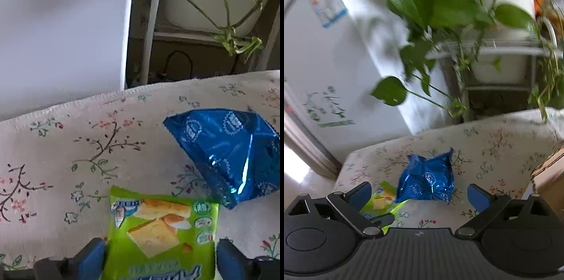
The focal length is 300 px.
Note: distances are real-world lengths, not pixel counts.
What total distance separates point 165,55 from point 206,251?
688 millimetres

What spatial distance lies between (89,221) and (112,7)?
167 millimetres

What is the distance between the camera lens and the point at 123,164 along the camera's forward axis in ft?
0.72

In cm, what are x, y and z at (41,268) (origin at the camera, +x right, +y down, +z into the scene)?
(-3.4, 4.1, 8.7)

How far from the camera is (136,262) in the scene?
0.399 feet

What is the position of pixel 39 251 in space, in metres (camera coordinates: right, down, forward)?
(-0.061, 0.065, 0.161)

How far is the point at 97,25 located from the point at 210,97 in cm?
13.6

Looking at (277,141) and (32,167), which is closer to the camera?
(277,141)

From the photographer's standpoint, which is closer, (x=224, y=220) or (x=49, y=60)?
(x=224, y=220)

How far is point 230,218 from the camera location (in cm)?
18.6

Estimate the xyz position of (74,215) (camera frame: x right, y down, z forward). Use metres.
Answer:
(-0.042, 0.048, 0.182)

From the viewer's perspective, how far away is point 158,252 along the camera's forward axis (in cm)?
12.3

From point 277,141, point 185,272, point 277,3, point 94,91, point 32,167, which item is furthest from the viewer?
point 277,3

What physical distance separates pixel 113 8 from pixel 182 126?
0.12 meters

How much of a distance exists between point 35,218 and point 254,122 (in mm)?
155

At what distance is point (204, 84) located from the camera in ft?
1.04

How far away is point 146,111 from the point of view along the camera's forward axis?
10.68 inches

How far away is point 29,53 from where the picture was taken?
0.798 ft

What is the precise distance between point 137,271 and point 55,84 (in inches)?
7.95

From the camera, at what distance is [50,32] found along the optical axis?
232 mm

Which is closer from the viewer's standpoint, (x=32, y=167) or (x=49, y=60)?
(x=32, y=167)

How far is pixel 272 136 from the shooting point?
0.17m

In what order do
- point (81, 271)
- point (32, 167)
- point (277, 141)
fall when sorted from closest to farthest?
point (81, 271) → point (277, 141) → point (32, 167)
